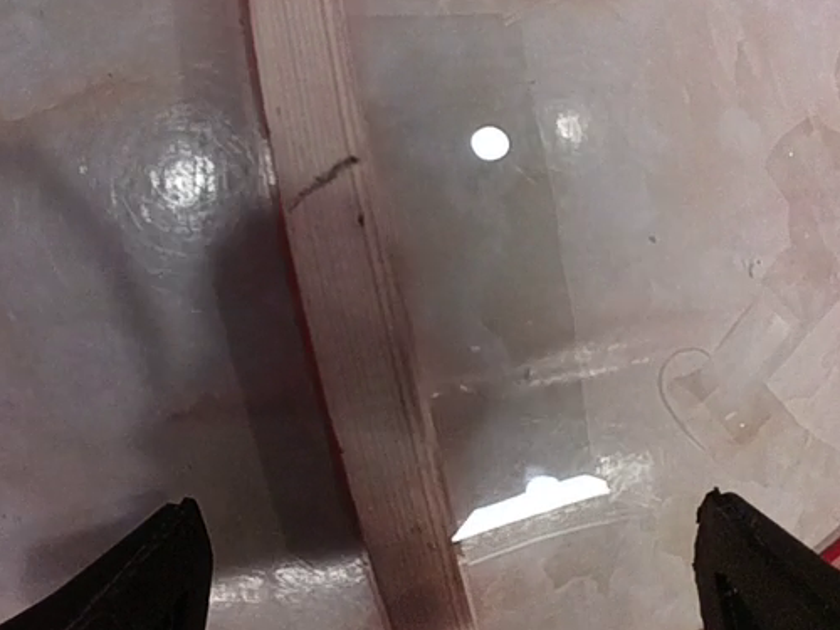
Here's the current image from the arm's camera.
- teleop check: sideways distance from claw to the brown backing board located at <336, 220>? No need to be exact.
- 2 centimetres left.
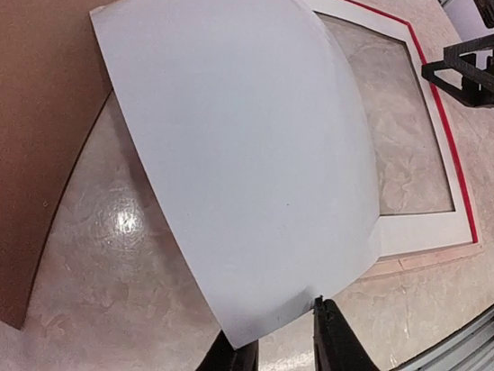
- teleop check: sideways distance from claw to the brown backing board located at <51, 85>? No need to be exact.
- 23 centimetres left.
